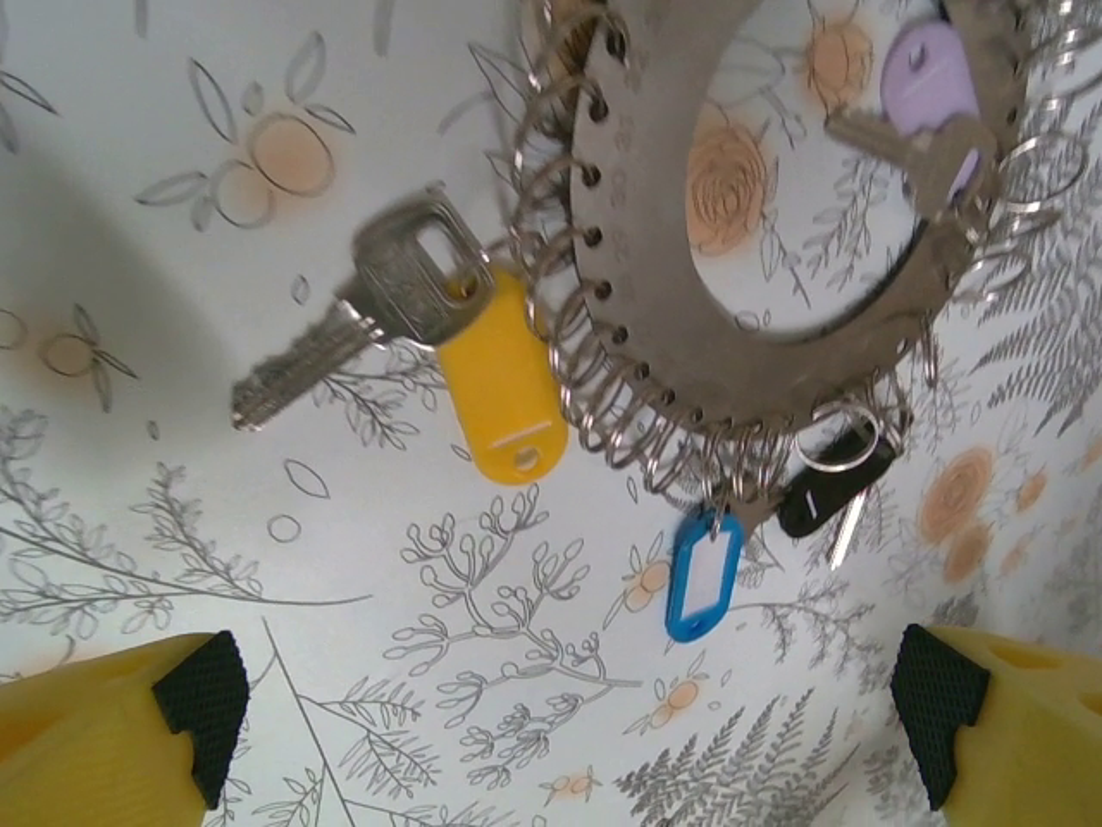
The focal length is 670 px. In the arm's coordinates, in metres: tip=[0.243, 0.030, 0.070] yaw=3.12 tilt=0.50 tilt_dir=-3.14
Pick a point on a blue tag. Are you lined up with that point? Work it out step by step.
Blue tag: pixel (686, 629)
Where the gripper would land: (429, 473)
Error right in the image: about 0.072 m
Error up in the image: about -0.074 m
Image right, in the arm's axes = (cos(yaw), sin(yaw)) = (cos(3.12), sin(3.12)) = (-1.000, 0.022)
Image up, in the arm's axes = (-sin(yaw), cos(yaw)) = (-0.022, -1.000)
Move = error right * image right + error up * image up = 0.072 * (-1.000, 0.022) + (-0.074) * (-0.022, -1.000) = (-0.070, 0.076) m
Goal = tip + move = (0.243, 0.030) + (-0.070, 0.076) = (0.173, 0.106) m
Distance to move = sqrt((-0.070)^2 + 0.076^2) = 0.103 m
Lined up (within 0.02 m)? 0.103 >= 0.02, so no
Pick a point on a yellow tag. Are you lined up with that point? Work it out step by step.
Yellow tag: pixel (495, 366)
Where the gripper would land: (429, 473)
Error right in the image: about 0.016 m
Error up in the image: about 0.022 m
Image right, in the arm's axes = (cos(yaw), sin(yaw)) = (cos(3.12), sin(3.12)) = (-1.000, 0.022)
Image up, in the arm's axes = (-sin(yaw), cos(yaw)) = (-0.022, -1.000)
Move = error right * image right + error up * image up = 0.016 * (-1.000, 0.022) + 0.022 * (-0.022, -1.000) = (-0.016, -0.022) m
Goal = tip + move = (0.243, 0.030) + (-0.016, -0.022) = (0.227, 0.008) m
Distance to move = sqrt((-0.016)^2 + (-0.022)^2) = 0.027 m
Lined up (within 0.02 m)? 0.027 >= 0.02, so no
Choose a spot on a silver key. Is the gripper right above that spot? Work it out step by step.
Silver key: pixel (400, 297)
Where the gripper would land: (429, 473)
Error right in the image: about -0.002 m
Error up in the image: about 0.039 m
Image right, in the arm's axes = (cos(yaw), sin(yaw)) = (cos(3.12), sin(3.12)) = (-1.000, 0.022)
Image up, in the arm's axes = (-sin(yaw), cos(yaw)) = (-0.022, -1.000)
Move = error right * image right + error up * image up = -0.002 * (-1.000, 0.022) + 0.039 * (-0.022, -1.000) = (0.001, -0.039) m
Goal = tip + move = (0.243, 0.030) + (0.001, -0.039) = (0.244, -0.009) m
Distance to move = sqrt(0.001^2 + (-0.039)^2) = 0.039 m
Lined up (within 0.02 m)? 0.039 >= 0.02, so no
